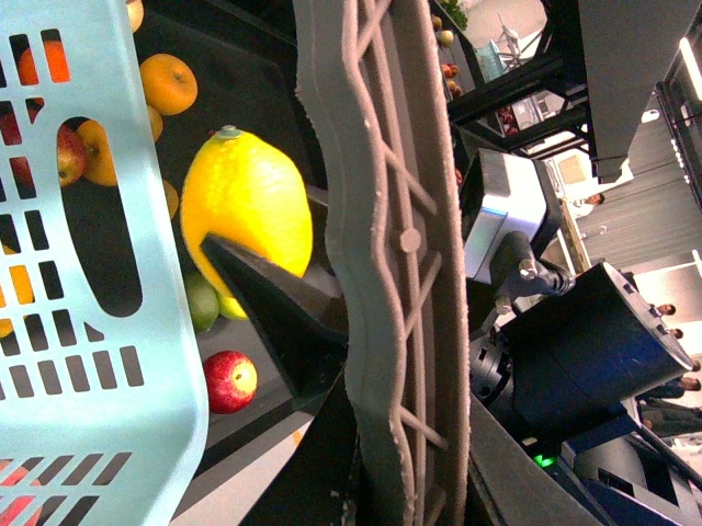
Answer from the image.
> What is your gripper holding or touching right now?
A yellow lemon-like fruit
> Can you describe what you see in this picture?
A gripper holds a yellow lemon-like fruit above a dark bin of assorted fruit, with a light blue plastic basket on the left and robot equipment and people in the background on the right.
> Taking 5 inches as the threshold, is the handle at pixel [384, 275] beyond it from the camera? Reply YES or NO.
NO
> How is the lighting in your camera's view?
The scene is lit well enough to see the fruit and basket clearly, though the dark equipment and bin look quite black.
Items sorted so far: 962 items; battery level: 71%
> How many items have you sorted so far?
I have sorted 962 items so far.
